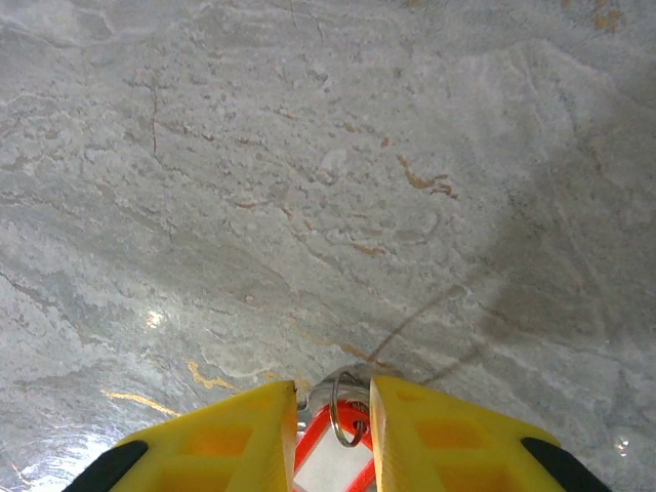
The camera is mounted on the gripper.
(1) What is the direct line distance between the point at [388, 291] and the keys at [328, 462]? A rough figure will do.
Solution: Roughly 5 cm.
(2) What is the direct line distance between the point at [114, 166] and the point at [292, 302]? A rough figure will do.
Solution: Roughly 7 cm.
(3) What is the direct line distance between the point at [318, 39] and the point at [325, 424]? A rough figure will do.
Solution: Roughly 10 cm.
(4) What is the direct line distance between the point at [135, 137] and the point at [371, 324]? A rough figure will do.
Solution: Roughly 9 cm.
(5) Estimate how far from the lens the keys at [328, 462] is. A rough figure will do.
Solution: It's roughly 11 cm from the lens.
(6) Judge whether the point at [135, 137] lies more than 4.9 cm away from the camera.
Solution: yes
